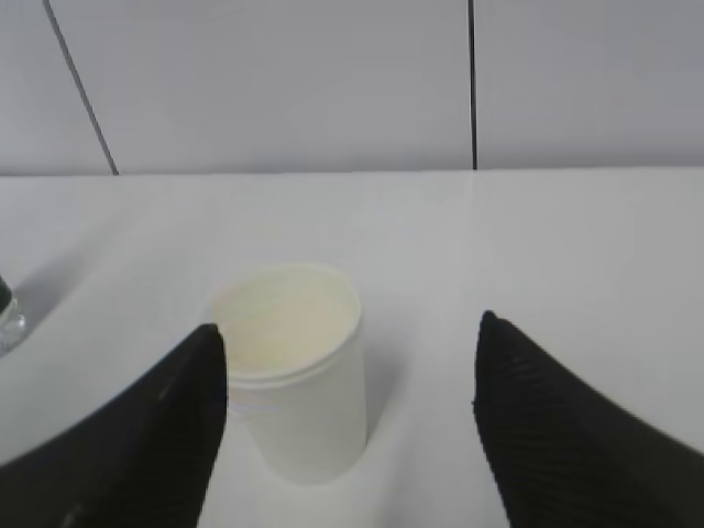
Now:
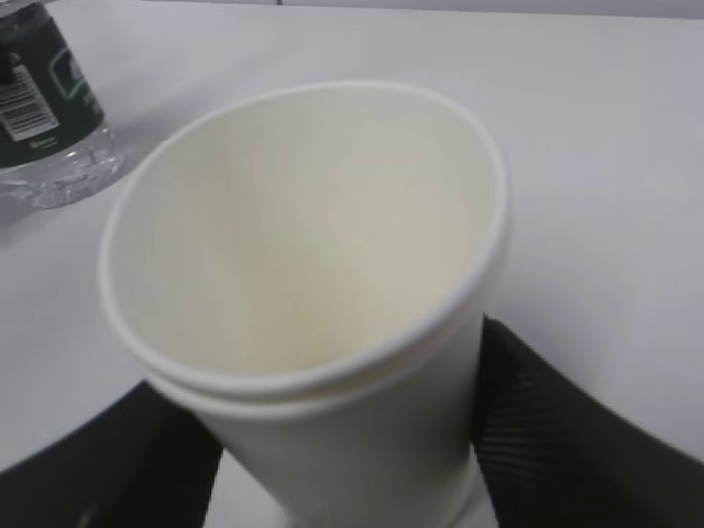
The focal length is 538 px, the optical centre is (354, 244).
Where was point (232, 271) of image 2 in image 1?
hidden
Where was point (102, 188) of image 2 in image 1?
[16, 348]
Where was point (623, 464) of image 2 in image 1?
on the gripper
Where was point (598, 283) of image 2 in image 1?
[367, 331]
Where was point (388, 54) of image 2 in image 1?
[215, 208]
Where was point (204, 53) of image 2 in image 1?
[57, 223]
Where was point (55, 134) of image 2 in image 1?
out of view
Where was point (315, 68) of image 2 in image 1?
[161, 225]
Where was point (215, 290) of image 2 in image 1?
hidden
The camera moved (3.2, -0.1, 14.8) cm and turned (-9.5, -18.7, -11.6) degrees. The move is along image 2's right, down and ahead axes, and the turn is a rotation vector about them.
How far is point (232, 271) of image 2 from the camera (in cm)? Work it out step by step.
Match in image 1: hidden, so can't triangulate
Estimated depth ~ 12.4 cm
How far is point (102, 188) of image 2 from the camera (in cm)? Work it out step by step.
Match in image 1: (16, 348)
Lens distortion: small
Corrected for the turn = (16, 348) rotated by (9.5, 18.7, 11.6) degrees = (223, 206)
Parallax in x = 223 - 102 = 121 px
Pixels from centre = 223 - 354 = -131 px
Depth = (focal length * move right - pixels from centre * move ahead) / parallax = (538 * 3.2 - (-131) * 14.8) / 121 = (1721.6 - (-1938.8)) / 121 = 3660.4 / 121 = 30.3 cm
